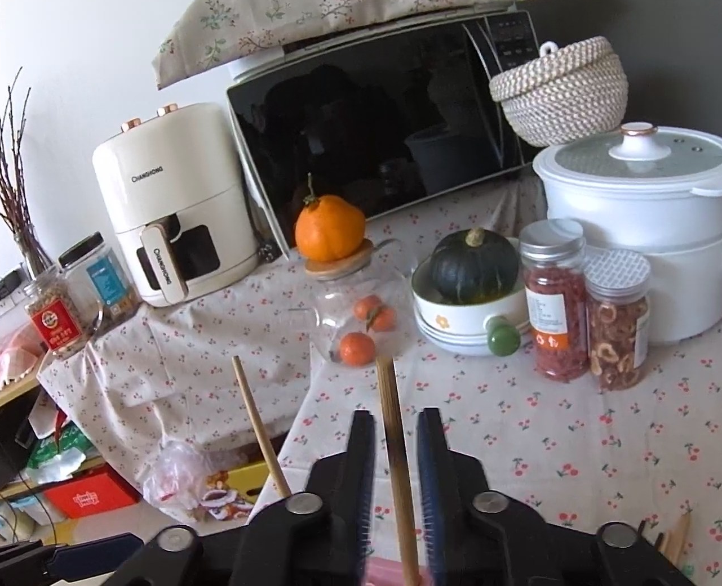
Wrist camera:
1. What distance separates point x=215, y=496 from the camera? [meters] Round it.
0.67
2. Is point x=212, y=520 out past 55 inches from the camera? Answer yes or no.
No.
